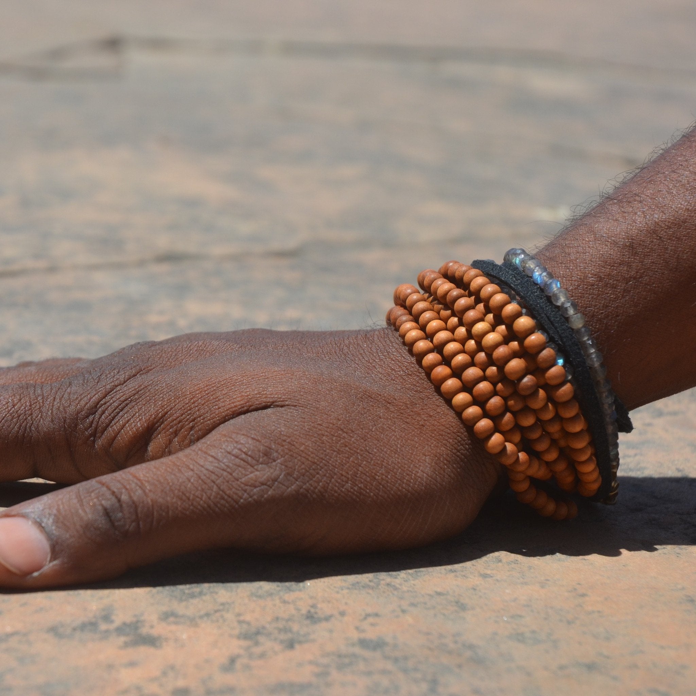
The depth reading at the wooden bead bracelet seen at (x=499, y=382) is 34.2 cm.
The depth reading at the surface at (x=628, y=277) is 35.2 cm.
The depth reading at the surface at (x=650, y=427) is 45.0 cm.
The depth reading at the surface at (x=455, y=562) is 34.6 cm.
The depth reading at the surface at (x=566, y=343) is 34.0 cm.
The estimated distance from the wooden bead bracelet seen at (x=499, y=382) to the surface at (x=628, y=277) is 4.4 cm.
